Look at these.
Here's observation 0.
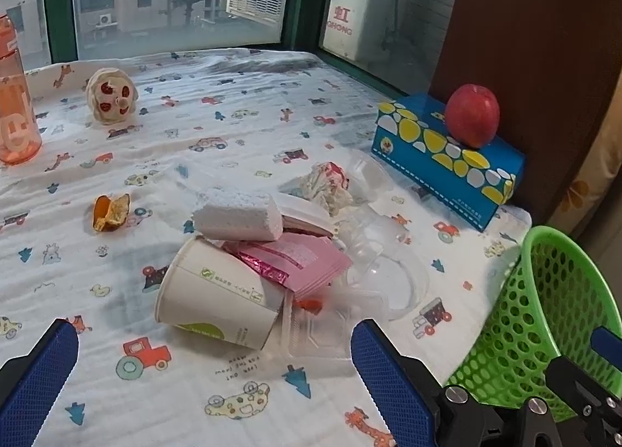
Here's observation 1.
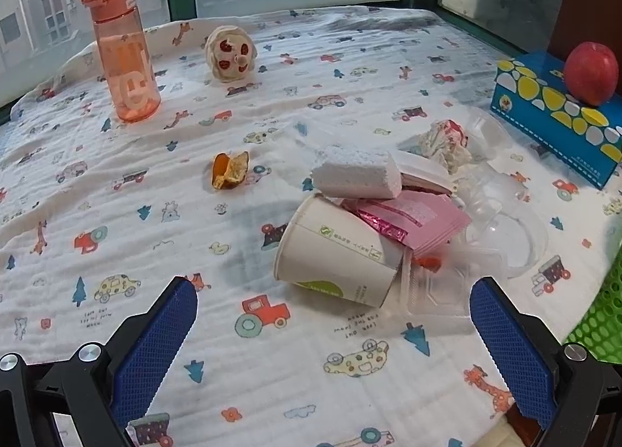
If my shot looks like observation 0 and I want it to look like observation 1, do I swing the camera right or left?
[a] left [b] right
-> [a]
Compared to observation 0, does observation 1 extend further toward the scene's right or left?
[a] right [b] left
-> [b]
